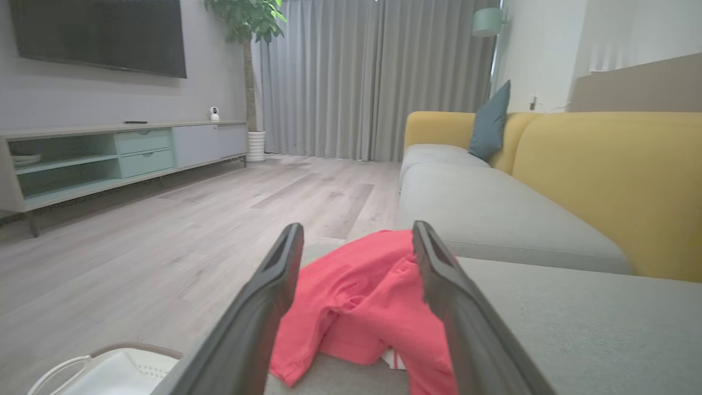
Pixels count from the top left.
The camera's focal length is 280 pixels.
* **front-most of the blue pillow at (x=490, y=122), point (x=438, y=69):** The blue pillow at (x=490, y=122).
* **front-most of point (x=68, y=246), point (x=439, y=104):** Point (x=68, y=246).
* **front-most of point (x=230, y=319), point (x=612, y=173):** Point (x=230, y=319).
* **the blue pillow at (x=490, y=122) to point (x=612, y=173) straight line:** 112 centimeters.
